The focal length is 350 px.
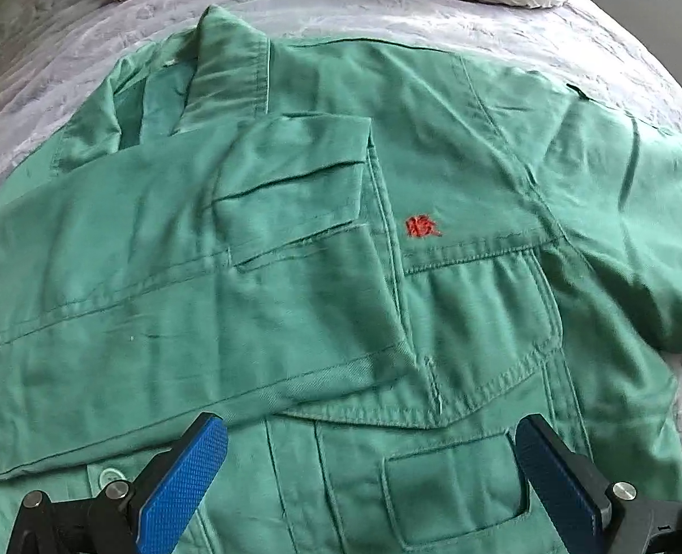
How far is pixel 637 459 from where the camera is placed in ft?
0.335

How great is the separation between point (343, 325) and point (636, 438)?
15.5 cm

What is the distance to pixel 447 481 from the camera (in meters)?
0.123

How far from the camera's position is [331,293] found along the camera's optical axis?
0.516 feet

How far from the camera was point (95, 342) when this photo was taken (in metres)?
0.152

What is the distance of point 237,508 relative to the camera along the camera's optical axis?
12.1 centimetres

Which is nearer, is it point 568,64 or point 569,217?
point 569,217

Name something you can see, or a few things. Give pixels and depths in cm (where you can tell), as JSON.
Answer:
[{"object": "large green work shirt", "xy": [344, 280], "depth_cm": 15.9}, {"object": "lilac bed cover", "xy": [621, 53]}, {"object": "chest pocket", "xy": [457, 488], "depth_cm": 12.1}]

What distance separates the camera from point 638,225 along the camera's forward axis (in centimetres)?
17.0

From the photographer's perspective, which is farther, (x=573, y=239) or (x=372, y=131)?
(x=372, y=131)

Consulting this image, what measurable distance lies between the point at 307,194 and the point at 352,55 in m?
0.123

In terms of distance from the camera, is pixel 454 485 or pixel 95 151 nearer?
pixel 454 485

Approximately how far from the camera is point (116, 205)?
0.605 ft

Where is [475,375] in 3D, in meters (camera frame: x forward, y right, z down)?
(0.141, 0.059, 0.043)

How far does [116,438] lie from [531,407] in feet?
0.662

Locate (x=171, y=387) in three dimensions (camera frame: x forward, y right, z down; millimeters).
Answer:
(144, -81, 49)

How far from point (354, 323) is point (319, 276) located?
0.028 meters

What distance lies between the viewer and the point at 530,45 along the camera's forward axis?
0.247m
